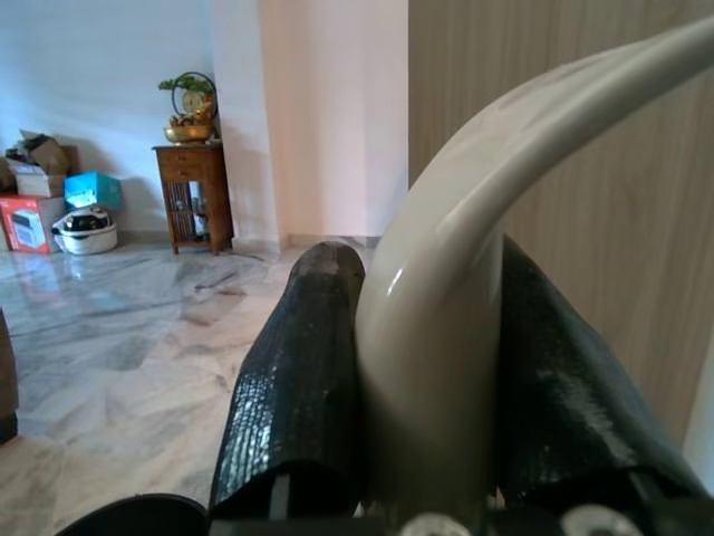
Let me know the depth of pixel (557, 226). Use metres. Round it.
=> 0.64 m
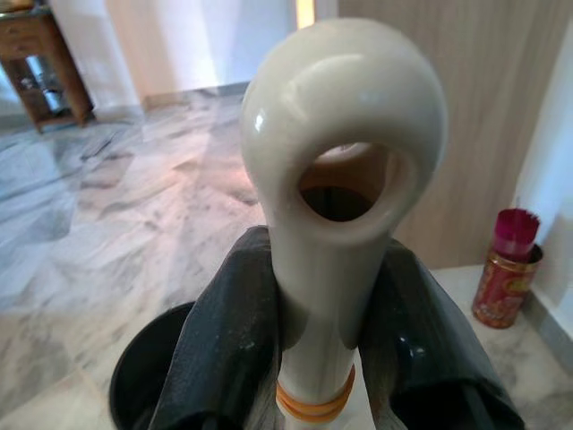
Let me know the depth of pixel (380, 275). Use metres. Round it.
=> 0.07 m
